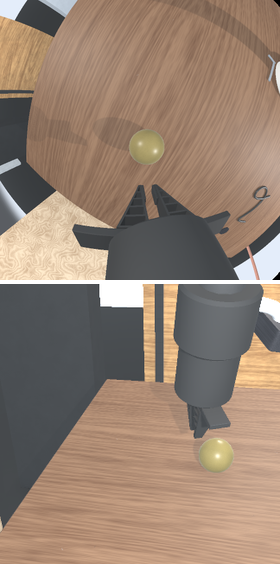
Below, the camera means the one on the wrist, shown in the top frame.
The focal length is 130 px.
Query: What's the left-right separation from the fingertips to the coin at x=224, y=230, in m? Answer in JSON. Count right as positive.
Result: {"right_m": 0.19}
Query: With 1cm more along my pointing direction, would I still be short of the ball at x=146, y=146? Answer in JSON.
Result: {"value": true}
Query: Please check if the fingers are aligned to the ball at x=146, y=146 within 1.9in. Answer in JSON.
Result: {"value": true}
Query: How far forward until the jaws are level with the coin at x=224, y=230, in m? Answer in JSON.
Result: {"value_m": 0.01}
